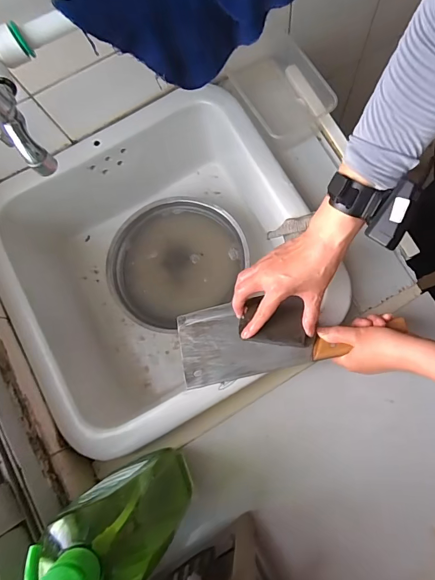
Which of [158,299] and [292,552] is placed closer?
[292,552]

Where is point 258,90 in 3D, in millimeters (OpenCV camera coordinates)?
(76, -355, 640)

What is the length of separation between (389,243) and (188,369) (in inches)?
11.94

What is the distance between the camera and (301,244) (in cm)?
43.8

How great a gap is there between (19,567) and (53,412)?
0.581ft

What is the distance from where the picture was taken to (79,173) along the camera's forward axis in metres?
0.612

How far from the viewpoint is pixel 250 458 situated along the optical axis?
0.526 m

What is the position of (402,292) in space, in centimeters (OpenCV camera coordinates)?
(28.5, 0.3, 54.0)

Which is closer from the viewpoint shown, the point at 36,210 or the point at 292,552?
the point at 292,552

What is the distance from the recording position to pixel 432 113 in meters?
0.318

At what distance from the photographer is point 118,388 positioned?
0.675m

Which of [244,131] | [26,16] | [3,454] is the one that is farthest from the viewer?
[244,131]

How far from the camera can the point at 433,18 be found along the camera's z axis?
0.882 feet

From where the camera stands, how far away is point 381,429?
506 mm

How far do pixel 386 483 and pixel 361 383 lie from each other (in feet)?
0.433

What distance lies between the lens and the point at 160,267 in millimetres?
686

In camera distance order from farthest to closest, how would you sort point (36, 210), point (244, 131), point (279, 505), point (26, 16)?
point (36, 210) > point (244, 131) > point (279, 505) > point (26, 16)

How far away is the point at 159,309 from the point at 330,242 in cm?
34.3

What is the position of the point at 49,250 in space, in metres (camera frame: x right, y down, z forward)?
(-0.297, -0.074, 0.710)

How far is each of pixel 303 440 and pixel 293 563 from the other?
147 millimetres

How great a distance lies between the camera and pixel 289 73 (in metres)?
0.610

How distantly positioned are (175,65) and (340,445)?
0.541 metres

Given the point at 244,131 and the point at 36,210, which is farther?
the point at 36,210
